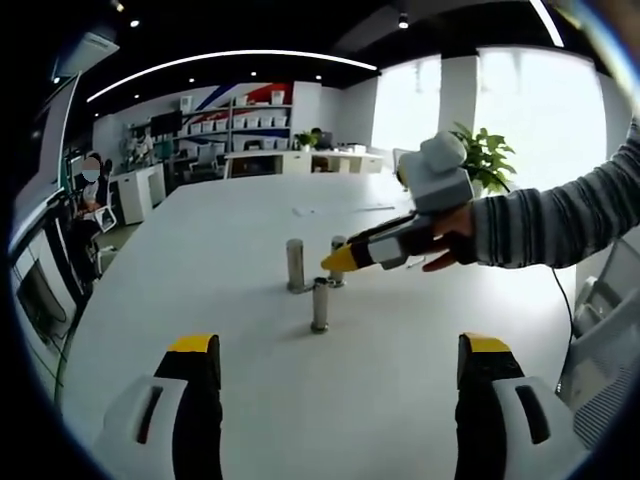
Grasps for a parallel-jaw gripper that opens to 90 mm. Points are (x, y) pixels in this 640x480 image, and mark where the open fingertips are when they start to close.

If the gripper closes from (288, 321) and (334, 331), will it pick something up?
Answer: No

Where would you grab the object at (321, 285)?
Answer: [[293, 300], [347, 311]]

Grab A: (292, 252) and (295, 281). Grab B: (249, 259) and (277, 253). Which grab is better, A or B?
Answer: A

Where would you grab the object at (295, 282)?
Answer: [[280, 268], [310, 263]]

